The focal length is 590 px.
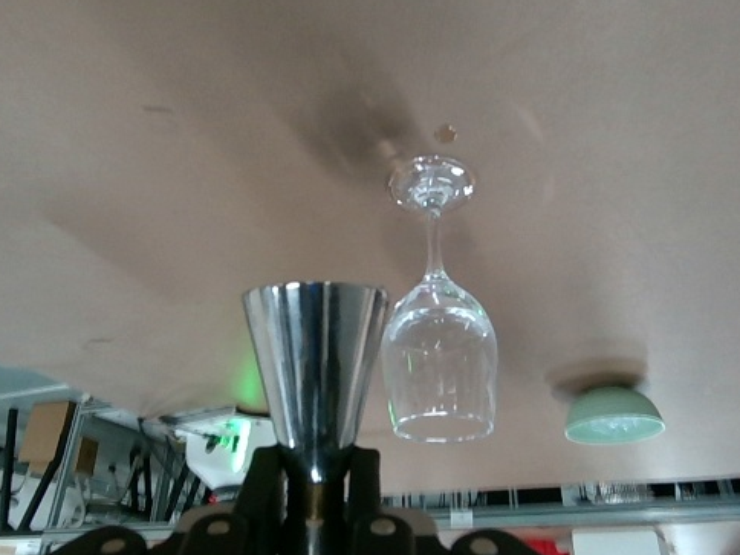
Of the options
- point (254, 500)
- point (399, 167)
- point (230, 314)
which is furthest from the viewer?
point (230, 314)

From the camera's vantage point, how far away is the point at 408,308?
40.9 centimetres

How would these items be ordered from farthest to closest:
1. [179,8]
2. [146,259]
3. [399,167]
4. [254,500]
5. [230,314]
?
[230,314], [146,259], [399,167], [179,8], [254,500]

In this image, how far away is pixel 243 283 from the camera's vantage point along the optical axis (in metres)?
0.609

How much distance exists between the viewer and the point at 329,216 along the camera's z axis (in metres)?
0.511

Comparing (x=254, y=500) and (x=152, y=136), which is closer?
(x=254, y=500)

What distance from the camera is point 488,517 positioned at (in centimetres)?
213.1

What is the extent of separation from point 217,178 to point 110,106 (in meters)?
0.096

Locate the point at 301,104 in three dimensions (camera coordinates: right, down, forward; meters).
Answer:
(-0.046, -0.117, 0.401)

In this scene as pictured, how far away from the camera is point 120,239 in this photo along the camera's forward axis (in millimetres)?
538

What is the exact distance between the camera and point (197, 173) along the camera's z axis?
46.0 centimetres

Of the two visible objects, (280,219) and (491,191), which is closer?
(491,191)

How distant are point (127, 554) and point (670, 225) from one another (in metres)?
0.522

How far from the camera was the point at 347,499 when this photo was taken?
14.5 cm

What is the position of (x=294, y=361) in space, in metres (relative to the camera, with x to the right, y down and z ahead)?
(-0.018, 0.020, 0.143)

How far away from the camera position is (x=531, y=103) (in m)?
0.400

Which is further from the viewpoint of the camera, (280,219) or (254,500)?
(280,219)

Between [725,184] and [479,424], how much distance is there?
0.908ft

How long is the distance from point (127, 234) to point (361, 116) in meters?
0.257

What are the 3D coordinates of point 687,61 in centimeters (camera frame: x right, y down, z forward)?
(19.6, -13.3, 37.1)

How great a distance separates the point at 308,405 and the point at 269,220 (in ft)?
1.271

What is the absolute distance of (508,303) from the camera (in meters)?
0.647

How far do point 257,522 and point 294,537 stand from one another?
0.021m
